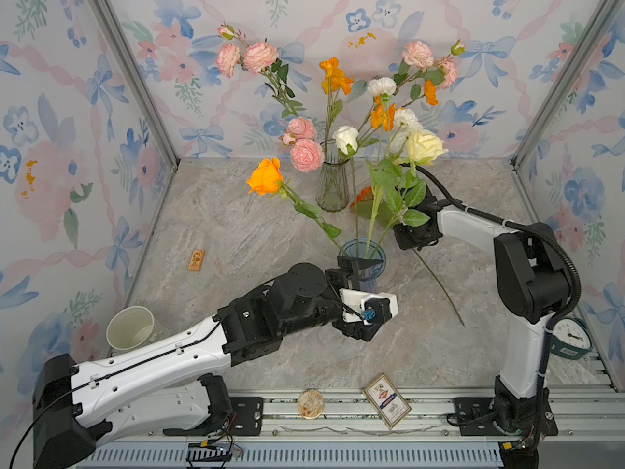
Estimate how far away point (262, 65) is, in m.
0.766
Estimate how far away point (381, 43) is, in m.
0.960
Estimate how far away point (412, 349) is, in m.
0.849
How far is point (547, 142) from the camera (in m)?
1.128
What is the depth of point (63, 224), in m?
0.734
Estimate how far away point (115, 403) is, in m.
0.434
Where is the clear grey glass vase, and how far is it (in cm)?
(332, 188), 102.7 cm
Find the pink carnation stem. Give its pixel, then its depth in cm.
(307, 154), 77.6 cm
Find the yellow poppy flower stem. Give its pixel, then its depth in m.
(334, 80), 0.863 m
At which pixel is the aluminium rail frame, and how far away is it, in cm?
(442, 428), 74.6 cm
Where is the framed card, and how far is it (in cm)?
(383, 394), 77.0 cm
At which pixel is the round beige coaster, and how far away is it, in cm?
(311, 403), 77.5 cm
